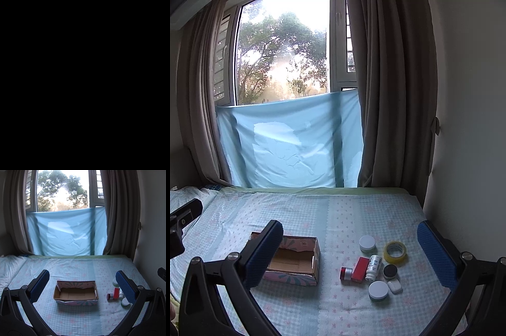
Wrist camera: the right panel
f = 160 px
| sensor-to-small red-and-silver pot at (346, 273) distance (cm) | 49 |
| d(the white bottle at (373, 267), the small red-and-silver pot at (346, 273)) (cm) | 10 |
| the bed at (349, 206) depth (from camera) (cm) | 89 |
| lens-to-spot at pixel (334, 209) distance (cm) | 88 |
| depth to the spot at pixel (348, 278) (cm) | 48 |
| the white bottle at (373, 267) depth estimate (cm) | 50 |
| the spot at pixel (473, 189) camera depth (cm) | 51 |
| the black round case at (390, 271) distance to camera (cm) | 47 |
